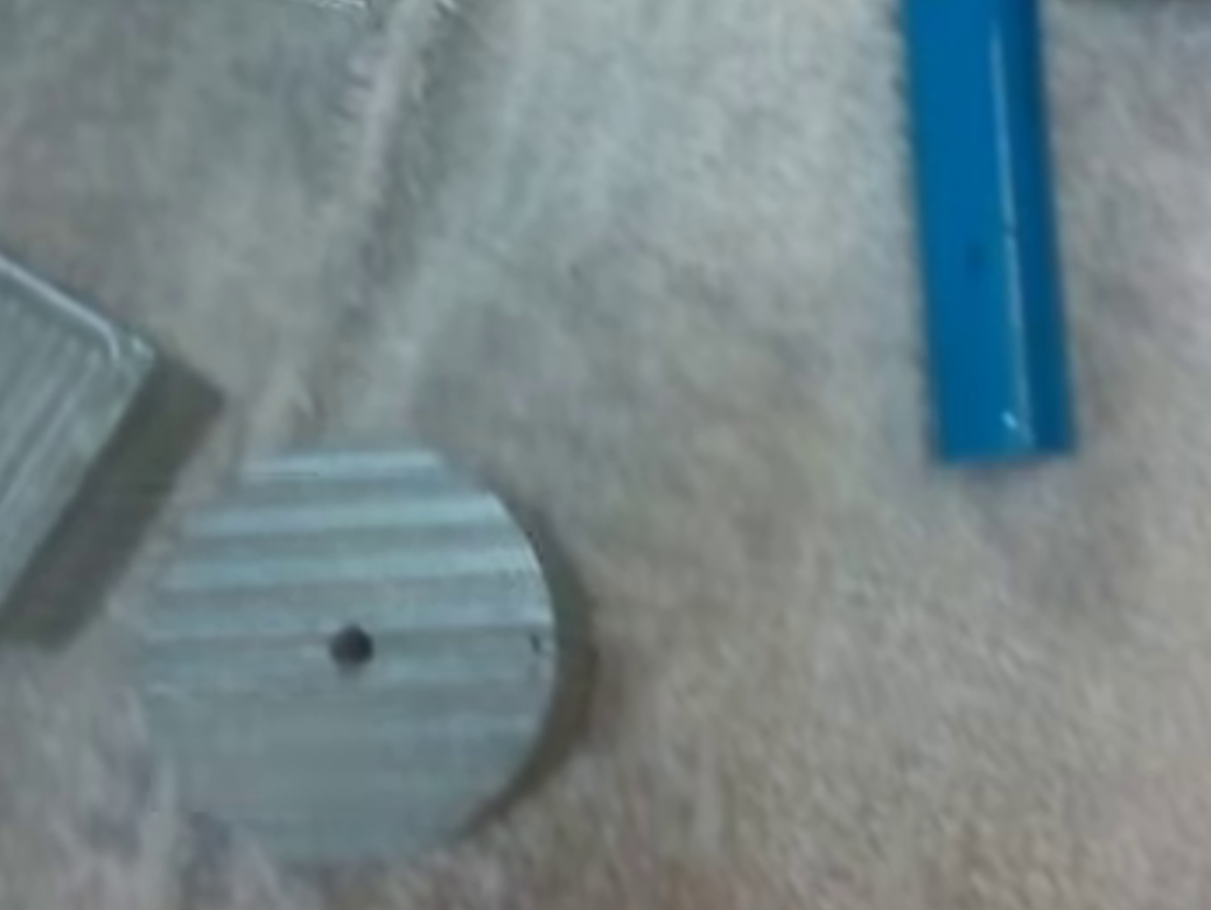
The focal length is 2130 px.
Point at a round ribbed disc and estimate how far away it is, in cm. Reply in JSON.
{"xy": [355, 649], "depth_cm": 24.8}
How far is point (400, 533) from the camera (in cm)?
25.0
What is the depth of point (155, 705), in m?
0.25
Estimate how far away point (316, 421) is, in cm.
28.1
